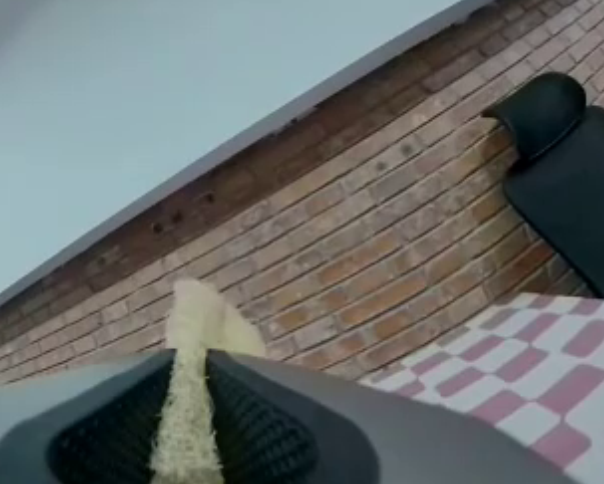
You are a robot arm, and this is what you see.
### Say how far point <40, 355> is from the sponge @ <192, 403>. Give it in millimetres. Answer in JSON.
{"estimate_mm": 1268}

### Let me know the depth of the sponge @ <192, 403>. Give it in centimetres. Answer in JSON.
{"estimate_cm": 9.6}

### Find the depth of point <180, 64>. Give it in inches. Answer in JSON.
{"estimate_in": 29.4}

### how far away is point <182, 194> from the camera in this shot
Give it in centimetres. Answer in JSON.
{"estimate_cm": 86.0}

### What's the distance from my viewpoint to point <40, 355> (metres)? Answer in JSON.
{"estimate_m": 0.839}

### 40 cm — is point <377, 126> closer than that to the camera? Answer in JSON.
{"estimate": false}

